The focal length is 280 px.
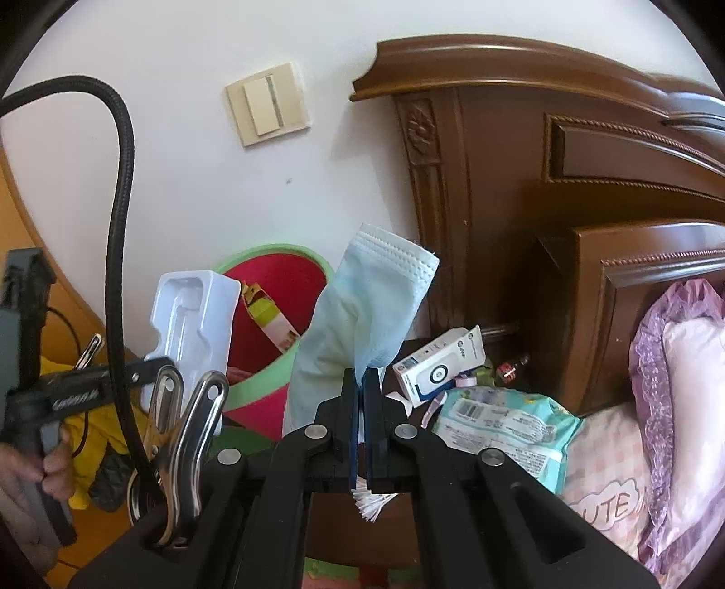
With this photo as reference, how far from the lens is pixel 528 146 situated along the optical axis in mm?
242

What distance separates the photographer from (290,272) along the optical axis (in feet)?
1.266

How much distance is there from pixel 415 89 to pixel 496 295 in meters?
0.323

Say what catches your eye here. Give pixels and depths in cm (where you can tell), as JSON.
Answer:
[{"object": "white tray", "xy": [195, 330]}, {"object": "pale blue face mask", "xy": [362, 321], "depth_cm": 11.8}, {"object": "red bin", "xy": [276, 326], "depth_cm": 40.9}, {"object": "dark wooden desk", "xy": [415, 346]}]

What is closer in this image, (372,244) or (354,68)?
(372,244)

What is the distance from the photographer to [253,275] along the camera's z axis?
39.3 cm

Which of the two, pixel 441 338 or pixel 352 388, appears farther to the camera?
pixel 441 338

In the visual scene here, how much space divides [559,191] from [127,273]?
70.5 centimetres

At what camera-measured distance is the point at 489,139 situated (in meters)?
0.243

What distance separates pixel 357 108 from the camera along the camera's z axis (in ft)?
0.825

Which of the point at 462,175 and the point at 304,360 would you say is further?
the point at 462,175

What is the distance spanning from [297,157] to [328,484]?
318 mm

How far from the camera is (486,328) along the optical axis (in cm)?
45.9

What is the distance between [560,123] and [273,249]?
401 mm

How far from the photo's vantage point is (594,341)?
0.268 m

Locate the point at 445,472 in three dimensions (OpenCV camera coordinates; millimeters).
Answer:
(21, 44, 60)

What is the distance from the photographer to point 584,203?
11.04 inches

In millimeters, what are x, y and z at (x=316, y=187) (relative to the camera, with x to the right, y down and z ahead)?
(-57, -137, 318)
